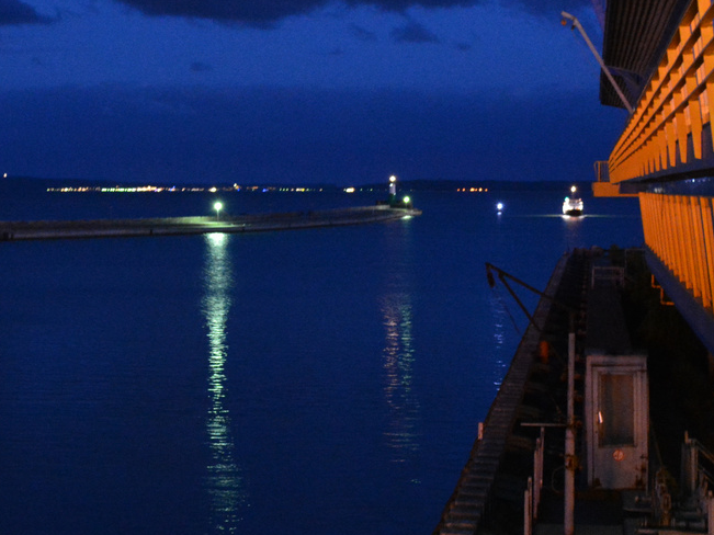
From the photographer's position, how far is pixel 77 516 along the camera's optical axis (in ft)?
65.1

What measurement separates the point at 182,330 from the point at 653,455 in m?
28.2

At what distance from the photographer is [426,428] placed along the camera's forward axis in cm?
2723

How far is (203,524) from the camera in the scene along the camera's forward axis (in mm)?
19631

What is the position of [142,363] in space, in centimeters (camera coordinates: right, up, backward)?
(-570, -254, -3551)

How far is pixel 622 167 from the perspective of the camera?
32799 mm

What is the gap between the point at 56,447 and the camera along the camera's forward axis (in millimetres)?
24690

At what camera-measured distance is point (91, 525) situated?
19403mm

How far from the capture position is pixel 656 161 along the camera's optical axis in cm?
1870

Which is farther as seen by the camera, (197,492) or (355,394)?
(355,394)

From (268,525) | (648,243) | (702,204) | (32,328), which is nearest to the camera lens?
(702,204)

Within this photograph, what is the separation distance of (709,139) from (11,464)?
635 inches

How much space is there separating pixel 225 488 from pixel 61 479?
278cm

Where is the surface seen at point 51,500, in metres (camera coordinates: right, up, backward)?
(-4.73, -3.60, -20.76)

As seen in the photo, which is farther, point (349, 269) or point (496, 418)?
point (349, 269)

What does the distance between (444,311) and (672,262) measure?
2758cm

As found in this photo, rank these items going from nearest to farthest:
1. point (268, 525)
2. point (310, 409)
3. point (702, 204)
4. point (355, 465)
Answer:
point (702, 204)
point (268, 525)
point (355, 465)
point (310, 409)

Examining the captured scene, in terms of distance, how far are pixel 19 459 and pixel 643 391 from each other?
12367 millimetres

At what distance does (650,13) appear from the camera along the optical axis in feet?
86.7

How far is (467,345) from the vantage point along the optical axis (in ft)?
133

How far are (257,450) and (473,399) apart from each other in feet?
24.1

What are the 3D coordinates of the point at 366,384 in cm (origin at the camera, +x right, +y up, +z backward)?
(20, -278, -3274)

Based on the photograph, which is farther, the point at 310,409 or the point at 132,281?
the point at 132,281
